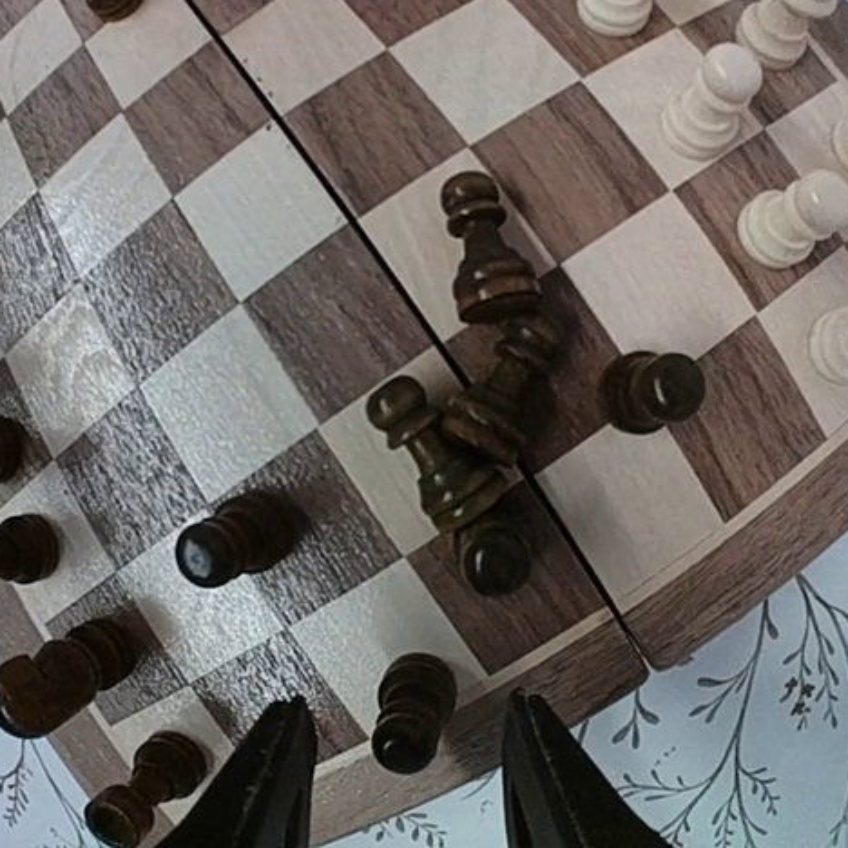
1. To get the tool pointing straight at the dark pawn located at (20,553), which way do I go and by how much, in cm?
8.6 cm left, 0.7 cm up.
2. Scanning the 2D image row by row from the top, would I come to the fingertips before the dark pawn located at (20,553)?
No.
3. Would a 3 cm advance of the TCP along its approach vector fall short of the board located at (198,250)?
Yes.
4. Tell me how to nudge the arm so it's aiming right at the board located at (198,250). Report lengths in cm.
4.3 cm left, 6.5 cm up.
